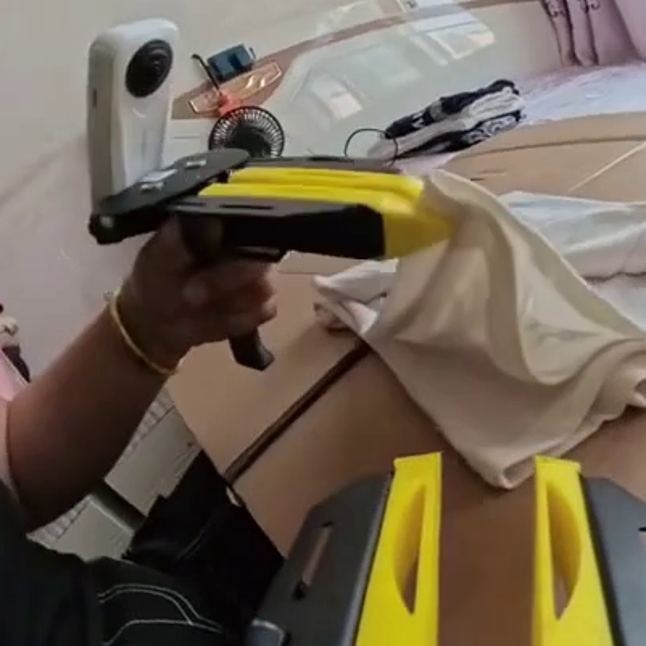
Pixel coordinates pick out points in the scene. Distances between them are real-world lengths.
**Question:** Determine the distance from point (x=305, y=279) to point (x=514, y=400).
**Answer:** 60.1 cm

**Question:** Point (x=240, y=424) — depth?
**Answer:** 50.7 cm

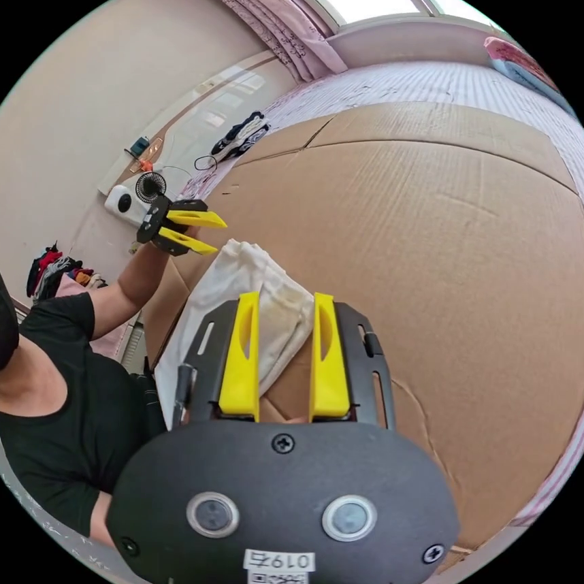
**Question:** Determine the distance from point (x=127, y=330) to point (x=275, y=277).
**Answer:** 156.6 cm

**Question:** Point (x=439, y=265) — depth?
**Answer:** 20.7 cm

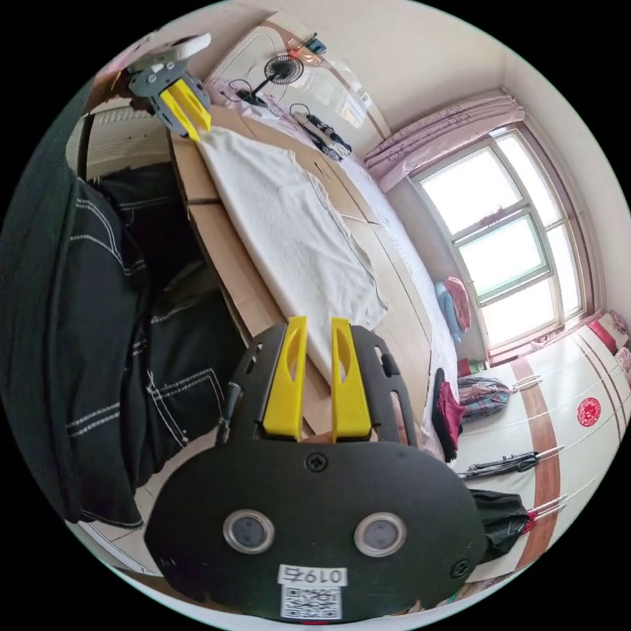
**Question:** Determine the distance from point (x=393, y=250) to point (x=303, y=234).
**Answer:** 88.0 cm

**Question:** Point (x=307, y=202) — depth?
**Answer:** 44.7 cm

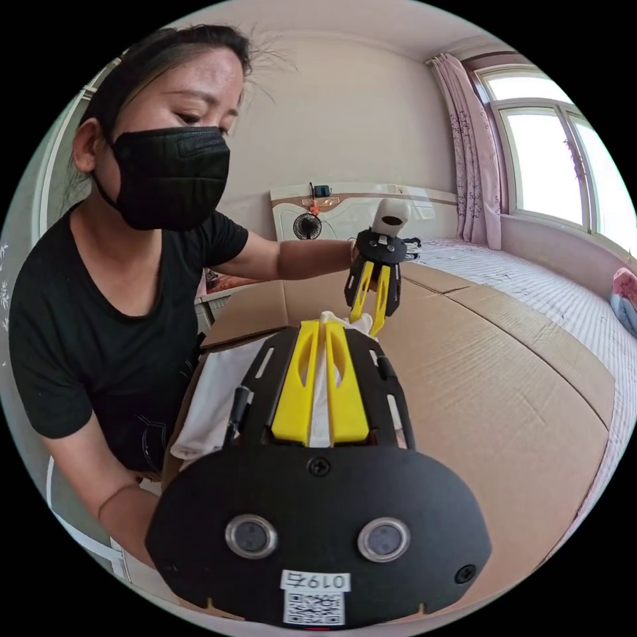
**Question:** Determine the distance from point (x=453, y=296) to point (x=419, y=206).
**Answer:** 191.7 cm

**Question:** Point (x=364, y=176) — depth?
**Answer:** 167.7 cm

